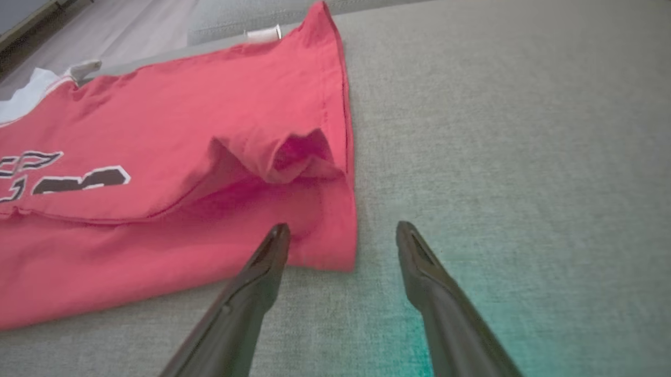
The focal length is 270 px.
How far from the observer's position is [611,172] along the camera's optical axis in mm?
125

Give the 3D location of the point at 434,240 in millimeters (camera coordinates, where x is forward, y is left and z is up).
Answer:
(118, -45, -23)

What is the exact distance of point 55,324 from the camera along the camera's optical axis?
12.3 cm

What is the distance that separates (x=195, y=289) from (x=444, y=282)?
0.367ft

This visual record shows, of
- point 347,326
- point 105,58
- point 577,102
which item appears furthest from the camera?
point 105,58

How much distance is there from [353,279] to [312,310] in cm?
2.2

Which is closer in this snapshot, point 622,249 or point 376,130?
point 622,249

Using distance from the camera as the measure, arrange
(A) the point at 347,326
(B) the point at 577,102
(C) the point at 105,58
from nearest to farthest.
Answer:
(A) the point at 347,326 < (B) the point at 577,102 < (C) the point at 105,58

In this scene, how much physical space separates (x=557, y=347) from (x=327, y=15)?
24.6 cm

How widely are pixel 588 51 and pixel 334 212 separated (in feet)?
0.713

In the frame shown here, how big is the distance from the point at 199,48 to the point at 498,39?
28.1cm

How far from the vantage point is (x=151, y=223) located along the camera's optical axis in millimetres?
136

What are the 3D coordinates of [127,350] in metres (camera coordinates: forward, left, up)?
(0.111, 0.093, -0.072)

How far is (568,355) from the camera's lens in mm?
88

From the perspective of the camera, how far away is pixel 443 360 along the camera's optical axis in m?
0.060

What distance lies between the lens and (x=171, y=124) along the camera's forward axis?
192mm

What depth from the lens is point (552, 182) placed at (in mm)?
126

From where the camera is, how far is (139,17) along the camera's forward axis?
5.414ft

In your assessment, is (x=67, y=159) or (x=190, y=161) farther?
(x=67, y=159)

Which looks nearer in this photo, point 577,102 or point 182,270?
point 182,270

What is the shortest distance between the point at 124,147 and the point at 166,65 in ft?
0.341

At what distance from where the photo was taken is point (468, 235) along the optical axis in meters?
0.117

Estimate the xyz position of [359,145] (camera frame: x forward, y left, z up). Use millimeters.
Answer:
(155, -14, 24)
